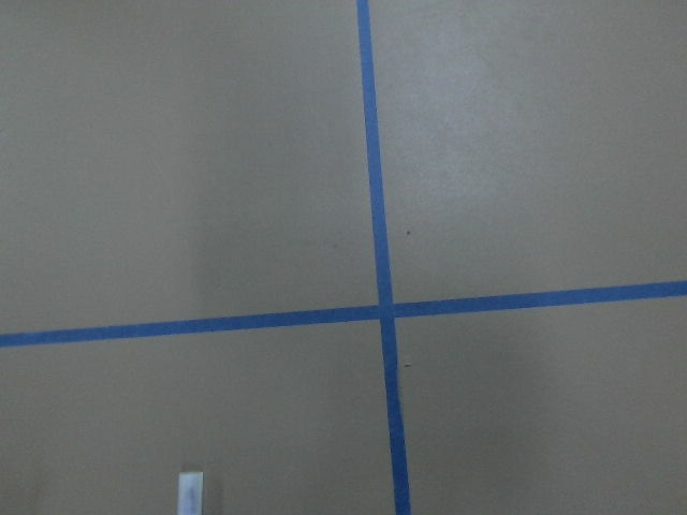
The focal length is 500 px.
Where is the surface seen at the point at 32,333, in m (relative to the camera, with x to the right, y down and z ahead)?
(-0.238, 0.059, 0.381)

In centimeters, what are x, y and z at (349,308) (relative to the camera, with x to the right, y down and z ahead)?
(0.5, 3.7, 35.6)

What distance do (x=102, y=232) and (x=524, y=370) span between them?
33.4 centimetres

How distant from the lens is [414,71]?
40.2cm

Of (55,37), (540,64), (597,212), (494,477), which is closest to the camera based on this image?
(494,477)

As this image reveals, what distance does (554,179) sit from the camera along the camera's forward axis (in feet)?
1.190

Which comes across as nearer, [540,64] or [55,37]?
[540,64]

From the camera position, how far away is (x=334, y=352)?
1.144ft

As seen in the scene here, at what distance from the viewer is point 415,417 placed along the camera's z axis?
0.330 m

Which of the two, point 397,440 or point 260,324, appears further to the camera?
point 260,324

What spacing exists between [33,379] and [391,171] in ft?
1.022

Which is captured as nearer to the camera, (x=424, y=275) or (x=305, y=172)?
(x=424, y=275)

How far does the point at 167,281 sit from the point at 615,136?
35.2cm

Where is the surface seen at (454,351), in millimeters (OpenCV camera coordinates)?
(76, 65, 339)

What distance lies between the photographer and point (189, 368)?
35.9 cm

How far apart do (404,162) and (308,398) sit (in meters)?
0.188

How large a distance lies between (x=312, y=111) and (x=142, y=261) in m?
0.180

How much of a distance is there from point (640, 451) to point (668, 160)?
0.664ft

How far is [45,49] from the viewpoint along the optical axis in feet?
1.495

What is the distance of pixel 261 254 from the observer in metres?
0.375

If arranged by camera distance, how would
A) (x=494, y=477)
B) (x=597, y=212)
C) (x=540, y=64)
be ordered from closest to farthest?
1. (x=494, y=477)
2. (x=597, y=212)
3. (x=540, y=64)

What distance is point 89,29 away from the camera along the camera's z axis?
0.456 meters

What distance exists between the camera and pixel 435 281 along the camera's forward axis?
35.3cm
